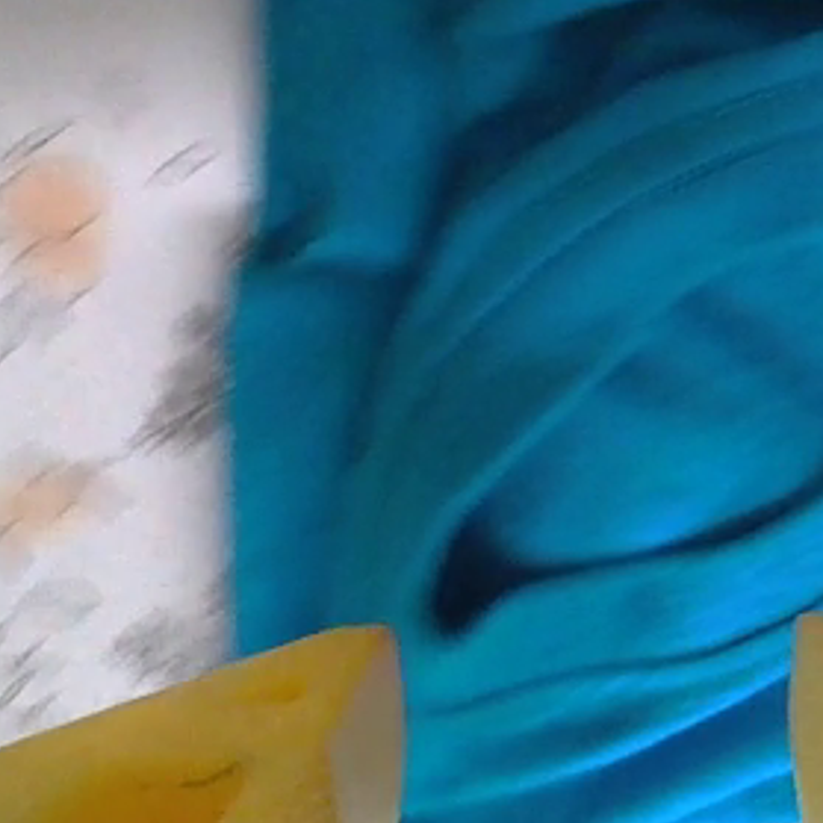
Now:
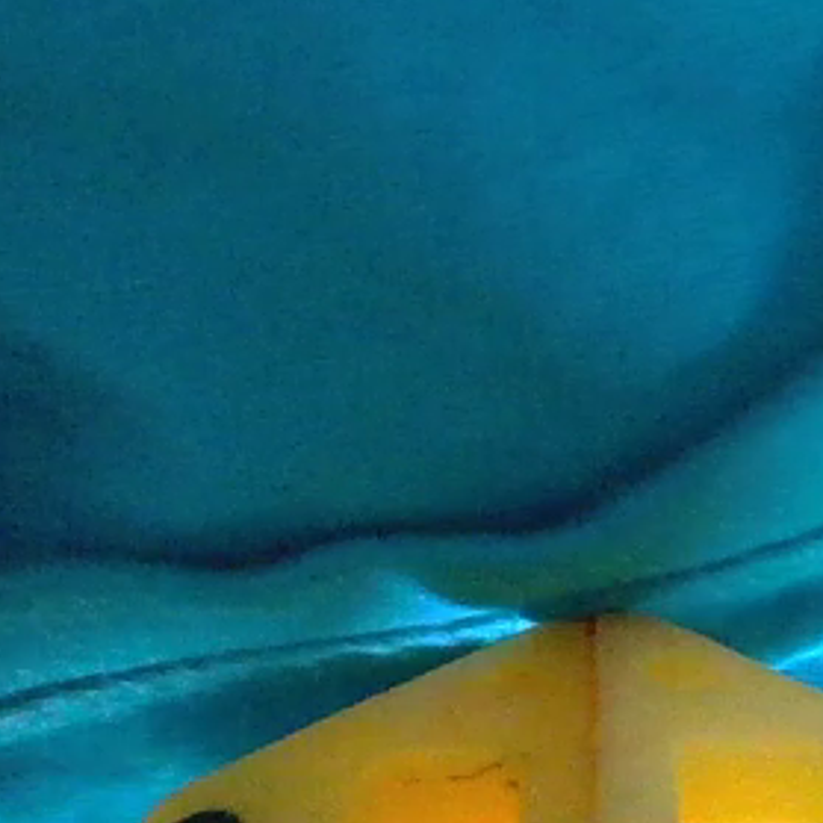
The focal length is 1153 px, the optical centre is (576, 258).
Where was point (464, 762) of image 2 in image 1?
moved
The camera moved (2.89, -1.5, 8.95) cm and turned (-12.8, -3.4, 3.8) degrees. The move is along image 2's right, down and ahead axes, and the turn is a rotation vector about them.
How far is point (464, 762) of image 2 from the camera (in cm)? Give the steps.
Same point in image 1: it moved, so can't triangulate
Estimated depth ≈ 7.2 cm
